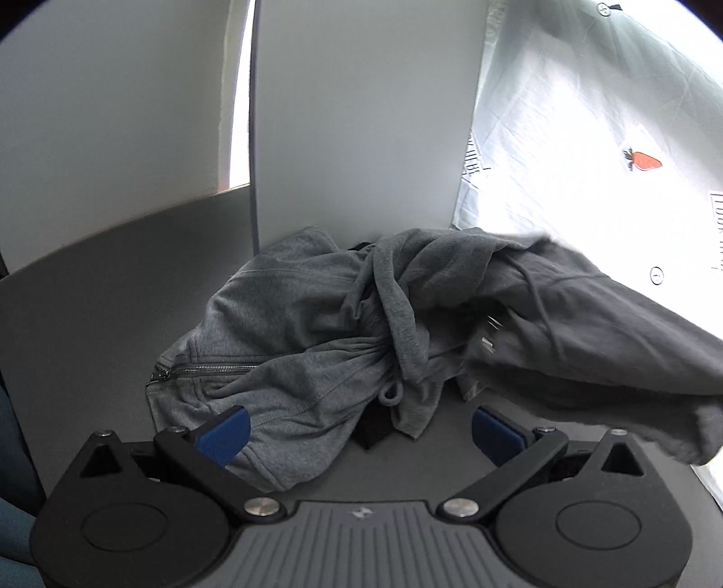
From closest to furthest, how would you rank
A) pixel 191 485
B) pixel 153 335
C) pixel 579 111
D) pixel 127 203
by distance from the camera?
pixel 191 485
pixel 127 203
pixel 153 335
pixel 579 111

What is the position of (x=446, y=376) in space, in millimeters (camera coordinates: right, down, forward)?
(85, 49, 319)

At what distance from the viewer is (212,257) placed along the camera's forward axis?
1.246 ft

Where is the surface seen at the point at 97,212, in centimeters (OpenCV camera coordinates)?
(-26.4, -11.4, 24.7)

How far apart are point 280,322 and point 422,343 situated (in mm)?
127

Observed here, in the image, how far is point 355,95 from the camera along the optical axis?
29.6 centimetres

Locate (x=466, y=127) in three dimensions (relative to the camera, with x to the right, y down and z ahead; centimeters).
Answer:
(17.6, -33.0, 46.8)

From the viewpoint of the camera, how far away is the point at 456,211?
59.0 centimetres

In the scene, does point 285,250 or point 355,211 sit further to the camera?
point 355,211

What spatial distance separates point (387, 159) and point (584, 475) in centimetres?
40.7

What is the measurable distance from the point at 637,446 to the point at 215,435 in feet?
0.448

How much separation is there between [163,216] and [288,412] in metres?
0.254

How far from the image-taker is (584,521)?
47mm

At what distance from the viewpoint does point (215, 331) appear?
0.273 m

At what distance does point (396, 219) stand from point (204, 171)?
0.271 m

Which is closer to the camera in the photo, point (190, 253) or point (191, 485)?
point (191, 485)

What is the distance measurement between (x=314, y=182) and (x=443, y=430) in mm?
294

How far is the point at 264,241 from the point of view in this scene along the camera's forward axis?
32.5 cm

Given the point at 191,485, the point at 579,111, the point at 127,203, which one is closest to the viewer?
the point at 191,485

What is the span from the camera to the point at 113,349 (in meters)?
0.289

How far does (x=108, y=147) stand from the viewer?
21.5 centimetres

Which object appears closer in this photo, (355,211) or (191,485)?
(191,485)

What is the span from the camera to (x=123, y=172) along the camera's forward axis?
24.5 cm
